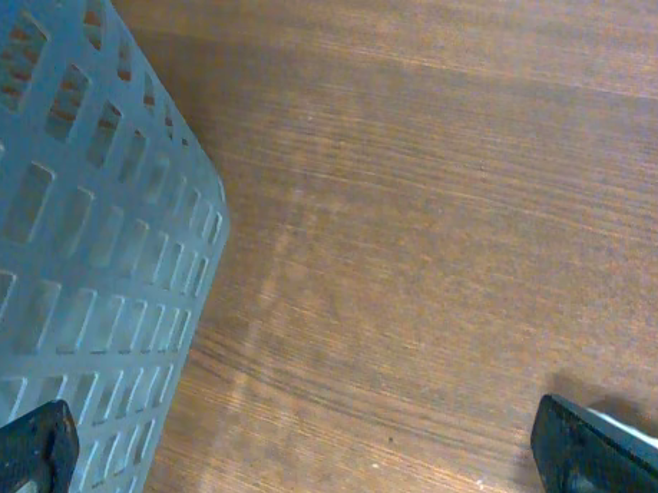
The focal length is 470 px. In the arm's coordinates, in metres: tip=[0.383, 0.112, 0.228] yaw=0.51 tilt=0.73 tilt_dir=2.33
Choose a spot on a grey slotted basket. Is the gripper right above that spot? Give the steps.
Grey slotted basket: pixel (37, 207)
Spot straight below the gripper: (383, 391)
Error right in the picture ~ -0.099 m
Error up in the picture ~ 0.065 m
Picture right, in the arm's axes = (cos(yaw), sin(yaw)) = (cos(0.51), sin(0.51)) = (0.873, 0.488)
Picture up, in the arm's axes = (-sin(yaw), cos(yaw)) = (-0.488, 0.873)
Move = error right * picture right + error up * picture up = -0.099 * (0.873, 0.488) + 0.065 * (-0.488, 0.873) = (-0.118, 0.008) m
Goal = tip + move = (0.383, 0.112) + (-0.118, 0.008) = (0.265, 0.120) m
Distance to move = sqrt((-0.118)**2 + 0.008**2) = 0.118 m
Lined up (within 0.02 m)? 0.118 >= 0.02, so no
